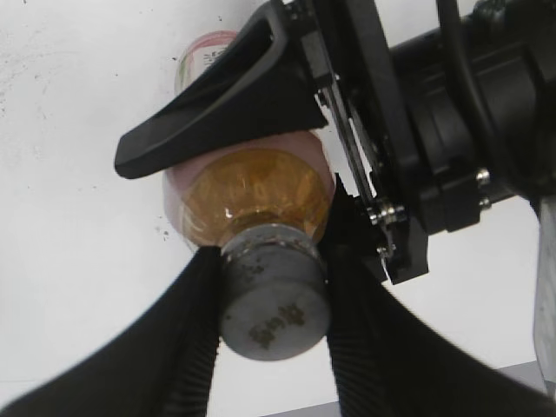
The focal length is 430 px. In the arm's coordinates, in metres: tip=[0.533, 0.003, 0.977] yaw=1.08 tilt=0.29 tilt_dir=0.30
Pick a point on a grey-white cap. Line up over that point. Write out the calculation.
Grey-white cap: pixel (275, 305)
Going straight down, the gripper lands at: (275, 281)
Error right in the image ≈ -0.003 m
Error up in the image ≈ 0.013 m (as if seen from straight overhead; perspective puts the point's pixel below the landing spot)
Image right, in the arm's axes = (cos(yaw), sin(yaw)) = (cos(1.08), sin(1.08)) = (0.471, 0.882)
Image up, in the arm's axes = (-sin(yaw), cos(yaw)) = (-0.882, 0.471)
Move = error right × image right + error up × image up = -0.003 × (0.471, 0.882) + 0.013 × (-0.882, 0.471) = (-0.013, 0.003) m
New position = tip + move = (0.533, 0.003) + (-0.013, 0.003) = (0.520, 0.006) m
Distance to move = √((-0.013)² + 0.003²) = 0.013 m
Lined up before the move (within 0.02 m)? 0.013 < 0.02, so yes
